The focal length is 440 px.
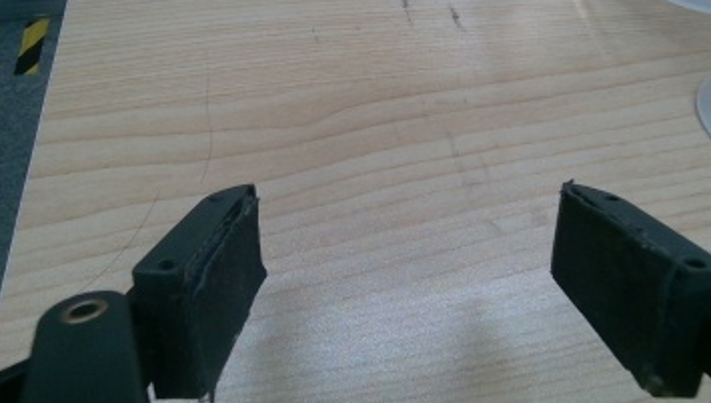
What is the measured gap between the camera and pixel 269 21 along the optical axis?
0.189 metres

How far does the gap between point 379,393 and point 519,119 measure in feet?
0.365

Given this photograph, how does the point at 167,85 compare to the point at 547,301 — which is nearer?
the point at 547,301

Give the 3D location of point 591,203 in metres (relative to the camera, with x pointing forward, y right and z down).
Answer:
(0.086, 0.047, 0.000)

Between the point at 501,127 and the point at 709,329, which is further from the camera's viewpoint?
the point at 501,127

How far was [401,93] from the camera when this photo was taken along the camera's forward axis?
17.1cm

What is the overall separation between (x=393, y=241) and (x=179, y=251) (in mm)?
81

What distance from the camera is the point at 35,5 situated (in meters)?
1.014

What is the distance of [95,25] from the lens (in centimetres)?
18.5

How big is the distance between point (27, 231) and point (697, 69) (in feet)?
0.857

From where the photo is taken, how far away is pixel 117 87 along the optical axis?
0.168 metres

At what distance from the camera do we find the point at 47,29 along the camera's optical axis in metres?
0.973

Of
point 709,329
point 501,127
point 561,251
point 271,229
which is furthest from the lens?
point 501,127

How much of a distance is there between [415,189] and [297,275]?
49 millimetres

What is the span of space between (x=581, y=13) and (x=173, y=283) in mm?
211

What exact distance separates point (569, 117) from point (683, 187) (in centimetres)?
4.6

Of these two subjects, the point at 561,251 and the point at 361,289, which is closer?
the point at 561,251

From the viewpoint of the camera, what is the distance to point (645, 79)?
0.177m

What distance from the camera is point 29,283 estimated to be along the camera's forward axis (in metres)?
0.130

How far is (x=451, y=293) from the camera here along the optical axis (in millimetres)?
132

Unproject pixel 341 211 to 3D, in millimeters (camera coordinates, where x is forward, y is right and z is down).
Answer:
(145, -5, 3)

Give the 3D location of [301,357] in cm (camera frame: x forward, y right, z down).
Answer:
(12.3, -1.5, 4.4)

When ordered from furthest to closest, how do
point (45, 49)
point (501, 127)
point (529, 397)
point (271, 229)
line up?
point (45, 49)
point (501, 127)
point (271, 229)
point (529, 397)
